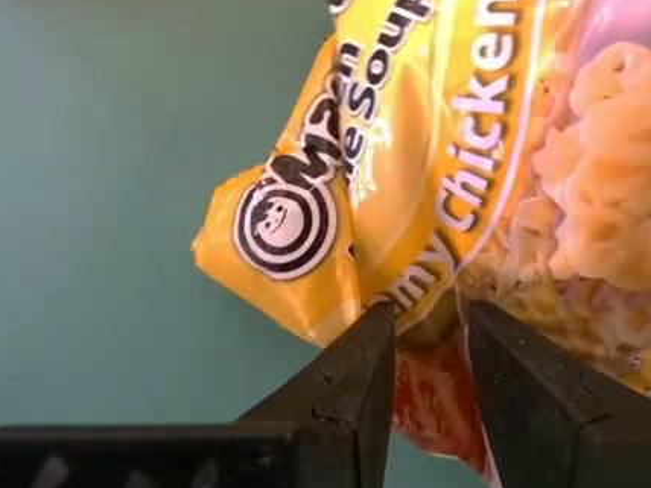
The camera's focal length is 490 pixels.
Prompt: The yellow chicken packet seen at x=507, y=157 left of the gripper?
Response: no

